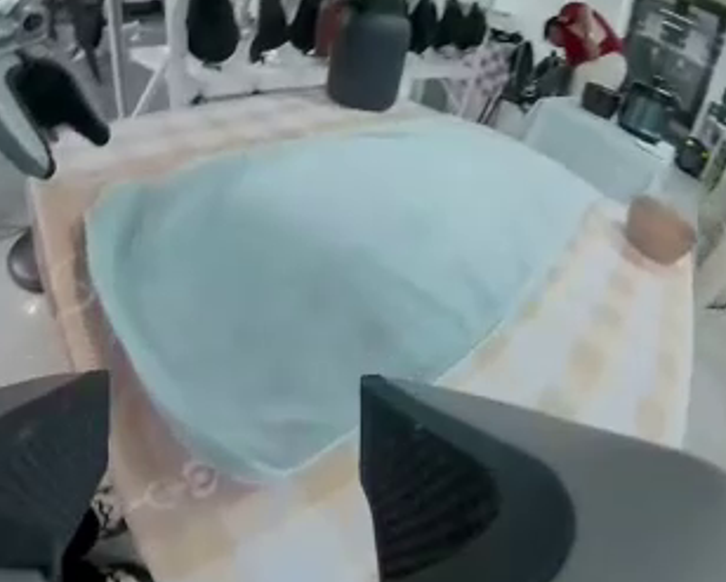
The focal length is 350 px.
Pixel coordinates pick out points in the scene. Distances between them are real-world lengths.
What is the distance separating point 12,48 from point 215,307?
253 mm

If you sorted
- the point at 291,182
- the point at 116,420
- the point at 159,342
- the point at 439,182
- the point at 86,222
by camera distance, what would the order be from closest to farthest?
1. the point at 116,420
2. the point at 159,342
3. the point at 86,222
4. the point at 291,182
5. the point at 439,182

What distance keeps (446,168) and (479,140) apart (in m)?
0.182

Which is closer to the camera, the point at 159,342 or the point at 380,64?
the point at 159,342

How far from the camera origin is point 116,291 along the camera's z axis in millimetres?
199

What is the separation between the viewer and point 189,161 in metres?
0.354

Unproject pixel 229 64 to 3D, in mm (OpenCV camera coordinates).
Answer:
(-340, -630, 808)

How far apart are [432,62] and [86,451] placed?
202.4 cm

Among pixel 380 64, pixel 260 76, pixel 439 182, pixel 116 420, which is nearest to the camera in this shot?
pixel 116 420

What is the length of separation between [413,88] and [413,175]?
2431 mm

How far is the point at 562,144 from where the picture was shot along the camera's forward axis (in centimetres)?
157.5

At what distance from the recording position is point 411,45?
4.399 feet

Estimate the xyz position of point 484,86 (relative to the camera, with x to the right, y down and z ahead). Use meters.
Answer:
(0.939, -1.364, 2.326)

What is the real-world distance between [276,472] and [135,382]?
95mm

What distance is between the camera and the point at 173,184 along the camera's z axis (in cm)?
29.7

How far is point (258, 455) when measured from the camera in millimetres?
168

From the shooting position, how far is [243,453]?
16.7cm

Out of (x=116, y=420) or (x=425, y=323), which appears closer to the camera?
(x=116, y=420)

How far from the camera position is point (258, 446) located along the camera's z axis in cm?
17.2

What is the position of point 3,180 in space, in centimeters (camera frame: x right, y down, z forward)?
(-149.2, -40.1, 93.6)

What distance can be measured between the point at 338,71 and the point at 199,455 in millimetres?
603

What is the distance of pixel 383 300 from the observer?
0.901 ft

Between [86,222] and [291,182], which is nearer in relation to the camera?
[86,222]
